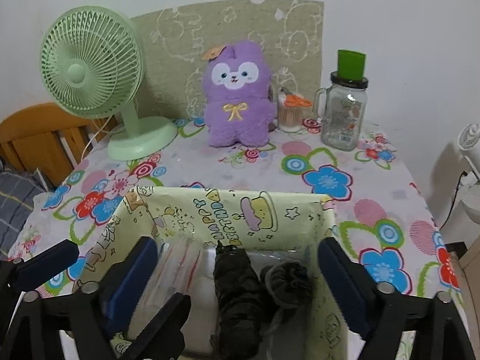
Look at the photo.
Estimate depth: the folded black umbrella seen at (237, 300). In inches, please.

around 6.4 in

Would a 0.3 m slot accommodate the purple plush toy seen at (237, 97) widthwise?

yes

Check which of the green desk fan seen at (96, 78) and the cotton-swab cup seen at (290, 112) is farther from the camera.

the cotton-swab cup

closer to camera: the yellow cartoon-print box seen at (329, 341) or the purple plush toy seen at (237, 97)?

the yellow cartoon-print box

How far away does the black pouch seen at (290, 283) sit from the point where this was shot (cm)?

around 16.5 cm

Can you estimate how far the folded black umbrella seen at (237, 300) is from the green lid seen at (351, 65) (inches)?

around 14.8 in

